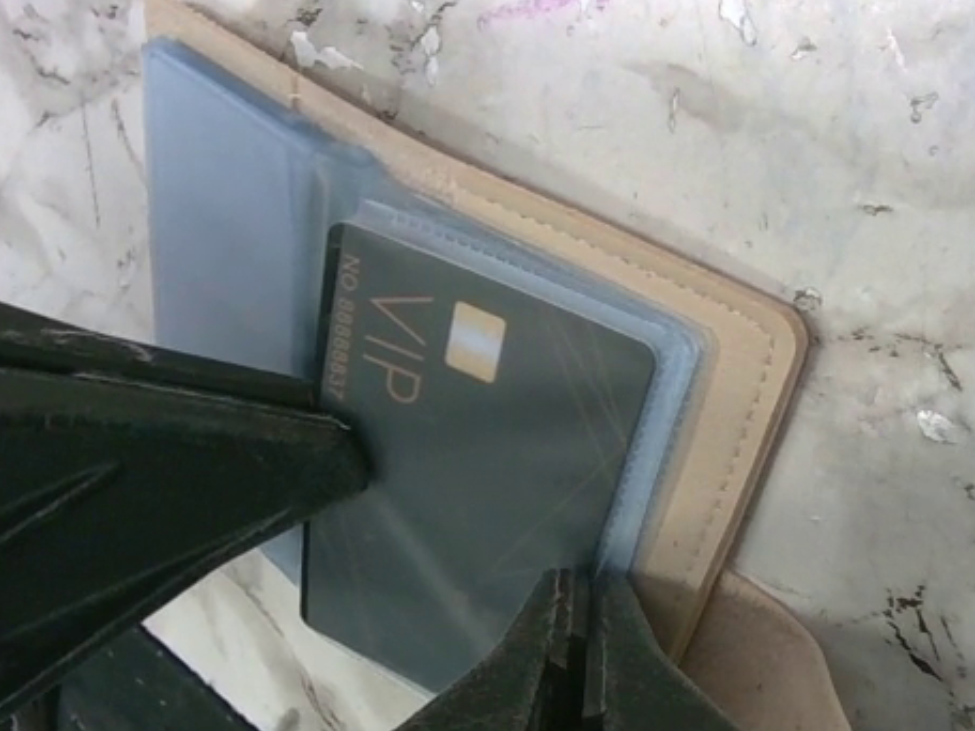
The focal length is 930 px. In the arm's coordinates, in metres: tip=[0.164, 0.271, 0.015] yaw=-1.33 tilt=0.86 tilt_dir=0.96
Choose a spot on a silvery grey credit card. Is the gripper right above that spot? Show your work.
Silvery grey credit card: pixel (486, 390)
Where the gripper would land: (622, 579)
Offset right in the image: about -0.017 m
Offset up in the image: about 0.032 m
Image right, in the arm's axes = (cos(yaw), sin(yaw)) = (cos(-1.33), sin(-1.33)) = (0.238, -0.971)
Image up, in the arm's axes = (-sin(yaw), cos(yaw)) = (0.971, 0.238)
Move = offset right * image right + offset up * image up = -0.017 * (0.238, -0.971) + 0.032 * (0.971, 0.238) = (0.027, 0.024) m
Goal = tip + move = (0.164, 0.271) + (0.027, 0.024) = (0.191, 0.295) m
Distance to move = sqrt(0.027^2 + 0.024^2) = 0.036 m
Lined up (within 0.02 m)? 0.036 >= 0.02, so no
